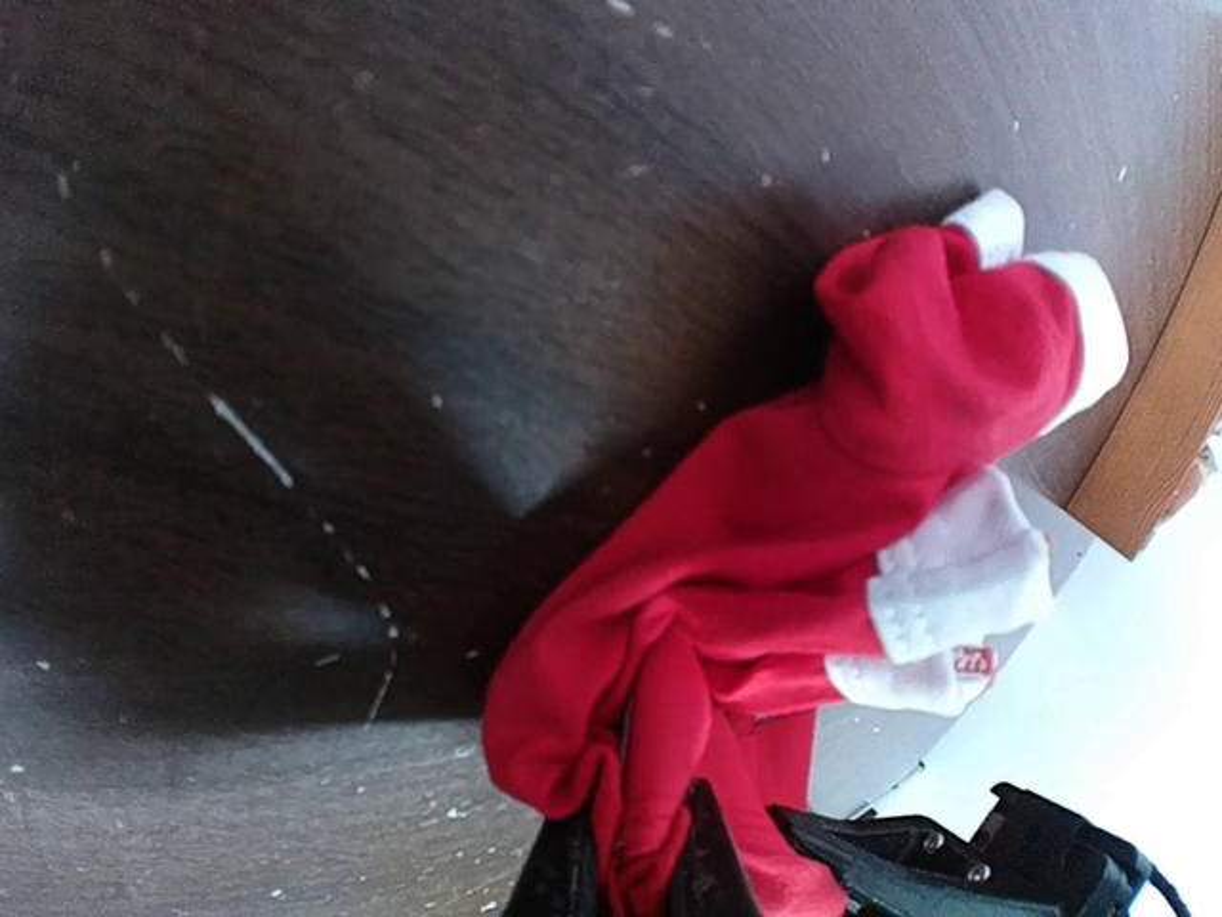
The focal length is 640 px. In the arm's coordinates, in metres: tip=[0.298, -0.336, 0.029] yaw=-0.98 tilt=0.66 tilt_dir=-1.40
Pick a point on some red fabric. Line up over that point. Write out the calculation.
Red fabric: at (701, 619)
Where the gripper would land: (566, 714)
Gap right in the image ≈ 0.016 m
Gap up in the image ≈ 0.030 m
Image right, in the arm's axes = (cos(yaw), sin(yaw)) = (cos(-0.98), sin(-0.98)) = (0.557, -0.830)
Image up, in the arm's axes = (-sin(yaw), cos(yaw)) = (0.830, 0.557)
Move = gap right × image right + gap up × image up = 0.016 × (0.557, -0.830) + 0.030 × (0.830, 0.557) = (0.034, 0.003) m
New position = tip + move = (0.298, -0.336) + (0.034, 0.003) = (0.332, -0.333) m
Length of the move = √(0.034² + 0.003²) = 0.034 m
Lined up before the move (within 0.02 m)? 0.034 ≥ 0.02, so no
